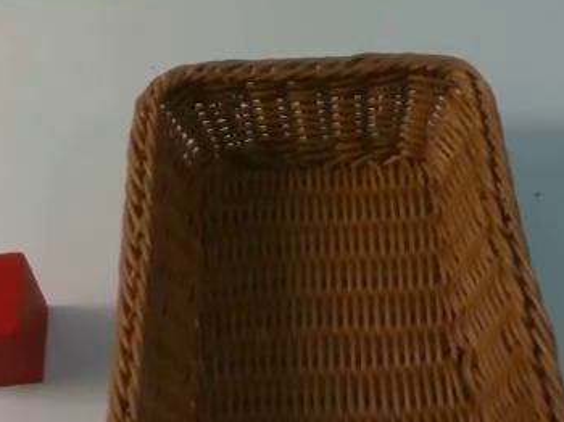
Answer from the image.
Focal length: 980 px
[request] Which of the point at (21, 115) and the basket at (131, 340) is at the greater distance from the camera?
[reply] point at (21, 115)
[request] what is distance of the point at (537, 105) to the camera
Use inches. Leave out the unit.
[reply] 24.5
[request] Roughly how much farther back than the point at (437, 387) is the point at (530, 173)? Use inches. Leave out the unit.
[reply] 3.8
[request] Could you check which is nearer to the camera, the point at (526, 273) or the point at (15, 240)?
[reply] point at (526, 273)
[request] Between the point at (537, 105) and the basket at (131, 340), what's the distance? Use inches. Leave out the unit.
[reply] 12.3
[request] camera to the point at (382, 292) distance pls
Use inches. Leave out the unit.
[reply] 21.0
[request] How far off is the point at (21, 115) from the point at (382, 292)? Use inches. Leave out the unit.
[reply] 10.6
